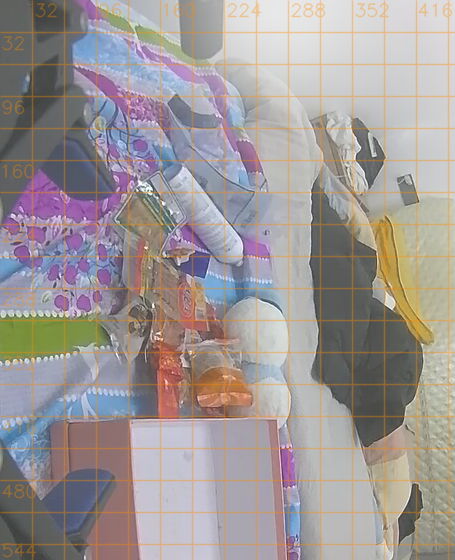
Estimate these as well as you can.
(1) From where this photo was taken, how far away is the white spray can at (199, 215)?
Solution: 70.5 cm or so.
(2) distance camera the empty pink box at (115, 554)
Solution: Roughly 30.9 cm.
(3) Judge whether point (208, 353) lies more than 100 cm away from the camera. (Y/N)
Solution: N
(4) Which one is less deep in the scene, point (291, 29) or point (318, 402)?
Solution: The closer one is point (318, 402).
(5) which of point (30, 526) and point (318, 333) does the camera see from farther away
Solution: Probably point (318, 333).
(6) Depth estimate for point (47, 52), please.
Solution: Close to 6.9 cm.
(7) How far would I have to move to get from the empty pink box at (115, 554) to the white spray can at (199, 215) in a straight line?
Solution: 53.4 cm
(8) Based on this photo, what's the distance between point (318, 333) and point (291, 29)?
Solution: Straight line: 115.3 cm.
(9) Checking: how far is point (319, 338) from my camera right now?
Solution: About 98.4 cm.
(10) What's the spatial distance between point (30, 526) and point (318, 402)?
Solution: Roughly 91.6 cm.
